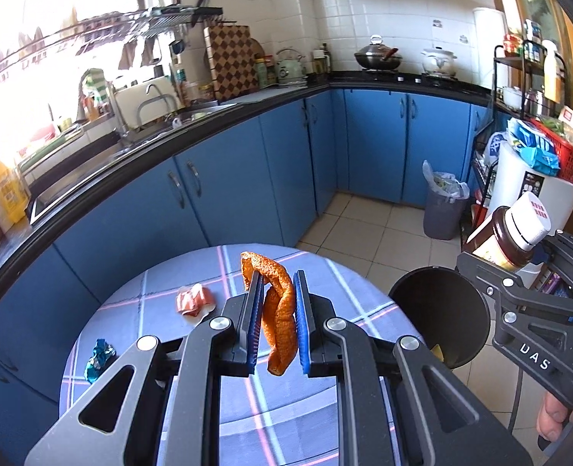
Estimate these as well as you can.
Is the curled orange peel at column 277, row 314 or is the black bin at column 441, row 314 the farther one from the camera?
The black bin sits farther back.
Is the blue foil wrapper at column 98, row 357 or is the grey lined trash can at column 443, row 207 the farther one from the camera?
The grey lined trash can sits farther back.
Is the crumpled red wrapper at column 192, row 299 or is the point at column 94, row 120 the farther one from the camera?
The point at column 94, row 120 sits farther back.
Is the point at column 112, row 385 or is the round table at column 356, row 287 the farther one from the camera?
The round table at column 356, row 287 sits farther back.
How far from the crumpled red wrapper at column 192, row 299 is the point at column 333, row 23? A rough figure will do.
Approximately 202 centimetres.
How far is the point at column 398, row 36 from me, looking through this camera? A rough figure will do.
Roughly 111 centimetres from the viewpoint.
